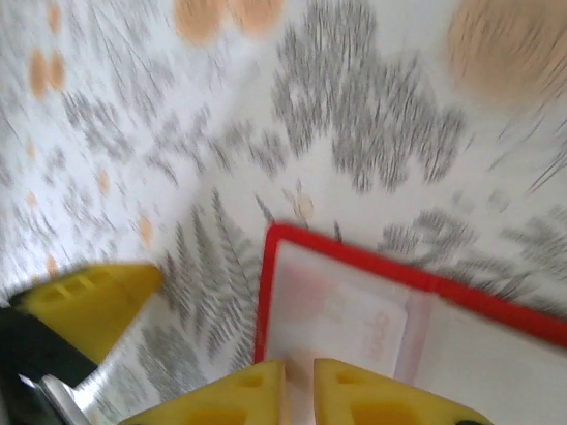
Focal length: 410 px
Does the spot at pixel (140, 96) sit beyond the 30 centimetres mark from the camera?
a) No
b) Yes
a)
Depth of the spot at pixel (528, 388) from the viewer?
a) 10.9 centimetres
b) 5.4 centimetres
a)
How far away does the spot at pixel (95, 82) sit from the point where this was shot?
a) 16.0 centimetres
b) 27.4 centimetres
b)
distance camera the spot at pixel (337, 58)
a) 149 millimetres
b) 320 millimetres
a)
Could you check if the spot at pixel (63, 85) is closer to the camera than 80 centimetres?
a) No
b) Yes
b)
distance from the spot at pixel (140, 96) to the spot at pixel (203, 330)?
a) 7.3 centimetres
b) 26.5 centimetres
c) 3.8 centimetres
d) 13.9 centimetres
d)
